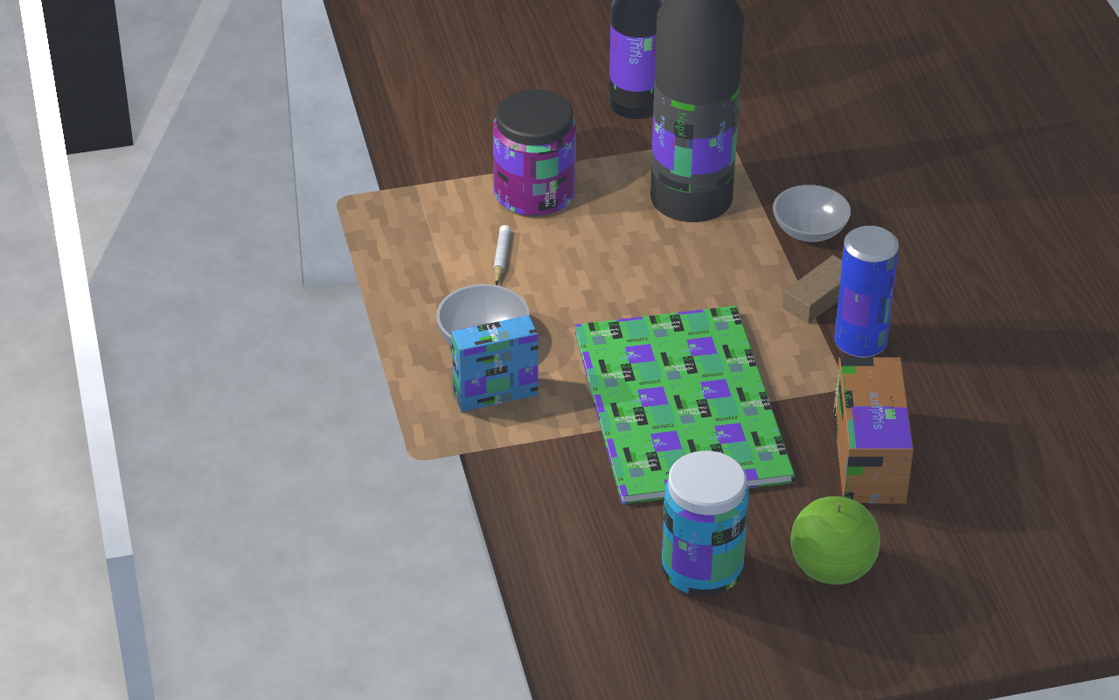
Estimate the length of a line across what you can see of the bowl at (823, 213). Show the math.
Physical size: about 8.0 cm
Edges: (774, 213), (850, 213)
Apparent size = 850 - 774 = 76 px
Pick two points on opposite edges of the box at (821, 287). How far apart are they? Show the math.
Physical size: about 6.8 cm
Edges: (789, 312), (840, 273)
Apparent size = sqrt((840 - 789)^2 + (312 - 273)^2) = 64 px
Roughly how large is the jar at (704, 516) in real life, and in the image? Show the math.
Physical size: about 13.4 cm
Edges: (701, 595), (708, 451)
Apparent size = sqrt((708 - 701)^2 + (595 - 451)^2) = 144 px
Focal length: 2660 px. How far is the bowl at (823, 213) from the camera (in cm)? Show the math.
Depth = focal length * physical size / apparent size = 2660 * 8.0 / 76 = 280.0 cm
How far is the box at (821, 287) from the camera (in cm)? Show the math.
Depth = focal length * physical size / apparent size = 2660 * 6.8 / 64 = 282.6 cm
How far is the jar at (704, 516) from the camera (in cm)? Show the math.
Depth = focal length * physical size / apparent size = 2660 * 13.4 / 144 = 247.5 cm
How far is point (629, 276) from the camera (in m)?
2.750
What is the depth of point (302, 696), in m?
3.343
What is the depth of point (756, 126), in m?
2.936
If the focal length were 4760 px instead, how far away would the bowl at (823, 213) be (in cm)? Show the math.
Depth = focal length * physical size / apparent size = 4760 * 8.0 / 76 = 501.1 cm
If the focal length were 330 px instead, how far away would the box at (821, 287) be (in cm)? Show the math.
Depth = focal length * physical size / apparent size = 330 * 6.8 / 64 = 35.1 cm
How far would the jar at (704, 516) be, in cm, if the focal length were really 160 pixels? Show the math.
Depth = focal length * physical size / apparent size = 160 * 13.4 / 144 = 14.9 cm
